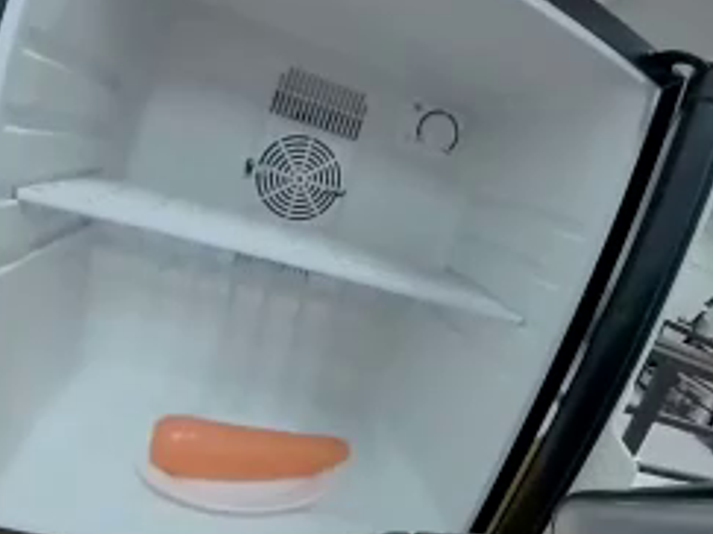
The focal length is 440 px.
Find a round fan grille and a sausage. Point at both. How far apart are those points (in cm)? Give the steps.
Round fan grille: at (297, 171), depth: about 41.2 cm
Sausage: at (186, 447), depth: about 33.0 cm
Gap across the image: about 25.8 cm
Depth gap = 41.2 - 33.0 = 8.2 cm
Total distance = sqrt(gap across the image^2 + depth gap^2) = sqrt(25.8^2 + 8.2^2) = 27.1 cm
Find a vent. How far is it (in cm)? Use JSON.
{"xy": [318, 104], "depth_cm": 39.8}
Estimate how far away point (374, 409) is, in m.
0.53
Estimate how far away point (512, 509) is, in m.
0.34
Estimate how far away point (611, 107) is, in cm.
29.3
